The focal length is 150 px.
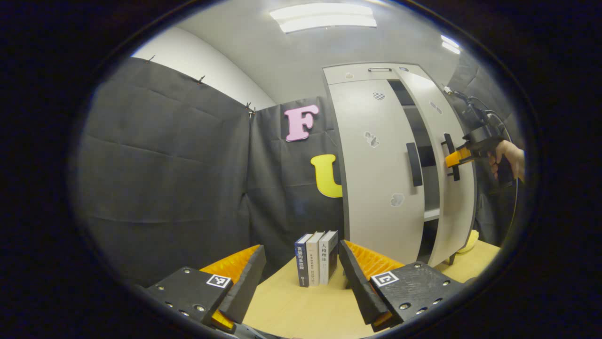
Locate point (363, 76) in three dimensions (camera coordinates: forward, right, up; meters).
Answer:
(0.465, 0.269, 0.453)

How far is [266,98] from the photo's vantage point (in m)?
2.377

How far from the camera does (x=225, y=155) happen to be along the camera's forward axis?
925 millimetres

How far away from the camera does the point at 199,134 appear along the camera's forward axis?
73.6 centimetres

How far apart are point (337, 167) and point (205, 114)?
0.972m

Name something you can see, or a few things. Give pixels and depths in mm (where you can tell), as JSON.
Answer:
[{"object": "black vertical handle", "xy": [414, 165], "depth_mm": 340}, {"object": "wooden table", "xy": [296, 310]}]

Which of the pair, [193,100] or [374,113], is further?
[193,100]

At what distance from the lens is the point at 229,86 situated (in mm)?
1387

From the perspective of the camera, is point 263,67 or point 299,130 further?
point 263,67

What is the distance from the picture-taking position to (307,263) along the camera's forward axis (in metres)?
0.500

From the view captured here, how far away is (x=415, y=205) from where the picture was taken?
34.6cm

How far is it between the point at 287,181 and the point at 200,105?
34.17 inches

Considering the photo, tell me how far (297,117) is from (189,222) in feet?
3.630

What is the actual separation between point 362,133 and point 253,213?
3.068ft

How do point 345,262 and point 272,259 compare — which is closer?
point 345,262

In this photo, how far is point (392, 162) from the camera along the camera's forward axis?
0.395 metres

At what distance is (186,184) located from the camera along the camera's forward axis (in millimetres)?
627

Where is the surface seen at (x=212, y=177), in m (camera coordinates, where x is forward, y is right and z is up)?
(0.800, -0.523, -0.039)
